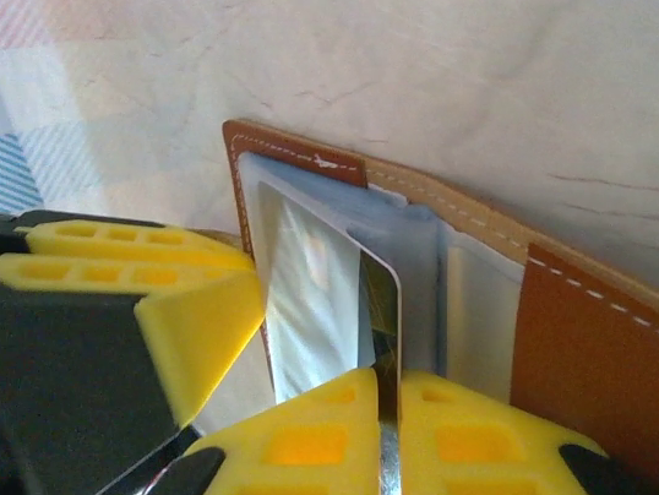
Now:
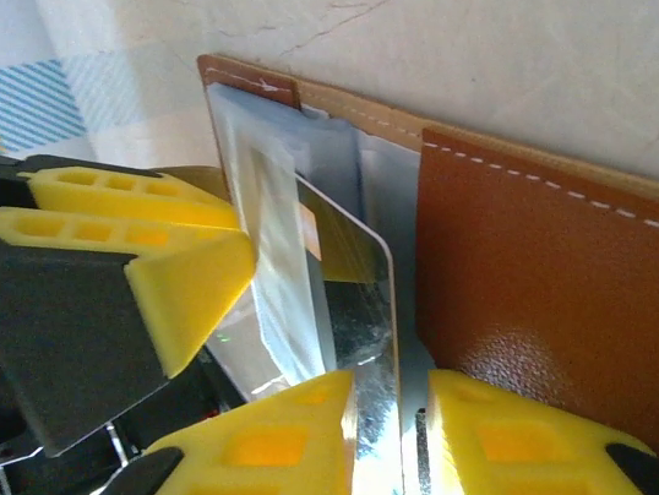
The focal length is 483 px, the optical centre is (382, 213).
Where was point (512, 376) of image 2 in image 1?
moved
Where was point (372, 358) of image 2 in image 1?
moved
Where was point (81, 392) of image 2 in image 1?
moved
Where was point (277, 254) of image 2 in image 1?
moved
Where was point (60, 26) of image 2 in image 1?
[18, 100]
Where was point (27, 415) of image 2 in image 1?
moved
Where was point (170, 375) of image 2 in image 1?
moved
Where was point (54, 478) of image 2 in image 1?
out of view
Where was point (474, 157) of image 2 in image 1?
moved
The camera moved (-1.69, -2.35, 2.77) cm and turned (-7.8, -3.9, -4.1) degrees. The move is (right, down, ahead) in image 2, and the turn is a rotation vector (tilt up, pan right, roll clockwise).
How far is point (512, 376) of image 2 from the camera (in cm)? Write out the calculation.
Match in image 1: it moved, so can't triangulate
Depth by eye ≈ 7.9 cm
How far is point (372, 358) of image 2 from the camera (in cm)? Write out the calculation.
Match in image 1: it moved, so can't triangulate
Depth by eye ≈ 9.3 cm
